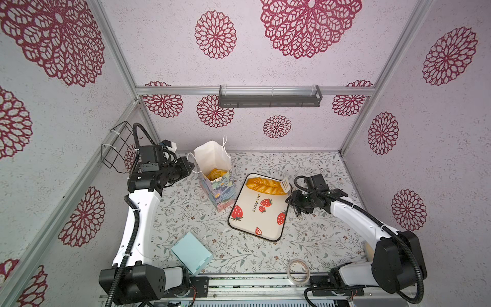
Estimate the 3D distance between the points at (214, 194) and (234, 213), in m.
0.182
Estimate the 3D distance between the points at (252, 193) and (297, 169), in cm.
33.1
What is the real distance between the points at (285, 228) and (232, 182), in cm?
33.8
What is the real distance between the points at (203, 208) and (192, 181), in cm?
19.2
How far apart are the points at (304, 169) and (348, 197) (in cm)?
56.6
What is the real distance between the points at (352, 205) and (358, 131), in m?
0.754
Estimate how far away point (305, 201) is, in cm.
75.2
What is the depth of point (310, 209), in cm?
79.5
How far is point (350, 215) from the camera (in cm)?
54.0
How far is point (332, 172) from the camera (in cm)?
114.0
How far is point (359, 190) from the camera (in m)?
1.111
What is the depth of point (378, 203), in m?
0.970
